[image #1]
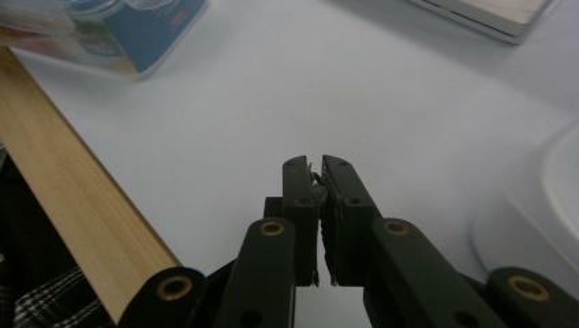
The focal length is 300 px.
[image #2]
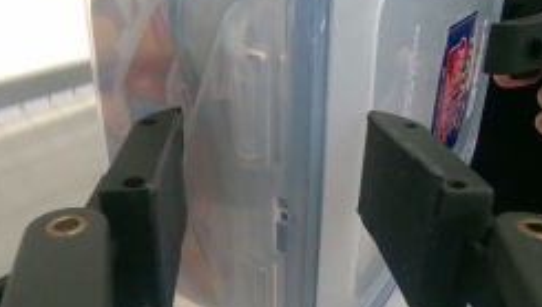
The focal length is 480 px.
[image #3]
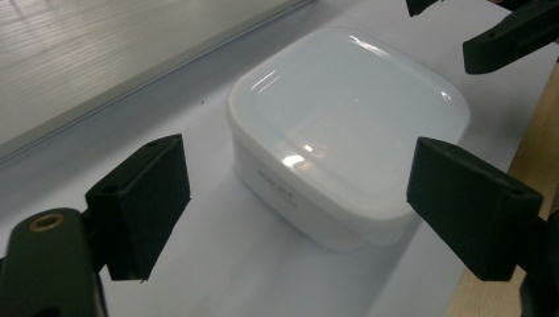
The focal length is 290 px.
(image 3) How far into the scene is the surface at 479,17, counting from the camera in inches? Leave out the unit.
14.5
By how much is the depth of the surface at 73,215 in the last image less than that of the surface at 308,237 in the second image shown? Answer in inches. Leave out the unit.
1.8
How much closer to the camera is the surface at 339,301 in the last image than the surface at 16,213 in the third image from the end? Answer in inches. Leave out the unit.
2.0
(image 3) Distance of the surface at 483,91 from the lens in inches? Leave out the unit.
11.3
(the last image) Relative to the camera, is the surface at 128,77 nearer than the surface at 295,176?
no
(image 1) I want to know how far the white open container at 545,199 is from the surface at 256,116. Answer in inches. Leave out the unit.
6.8
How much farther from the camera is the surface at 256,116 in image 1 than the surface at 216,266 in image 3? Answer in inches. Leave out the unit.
1.5
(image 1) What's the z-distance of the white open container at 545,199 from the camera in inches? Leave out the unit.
6.3
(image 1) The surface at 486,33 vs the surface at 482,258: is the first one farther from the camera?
yes
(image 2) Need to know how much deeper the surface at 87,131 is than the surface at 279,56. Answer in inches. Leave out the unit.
12.1
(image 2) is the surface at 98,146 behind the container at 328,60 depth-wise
yes
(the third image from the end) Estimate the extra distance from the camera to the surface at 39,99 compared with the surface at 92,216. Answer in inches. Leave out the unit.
2.3
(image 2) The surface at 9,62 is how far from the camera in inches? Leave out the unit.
16.8
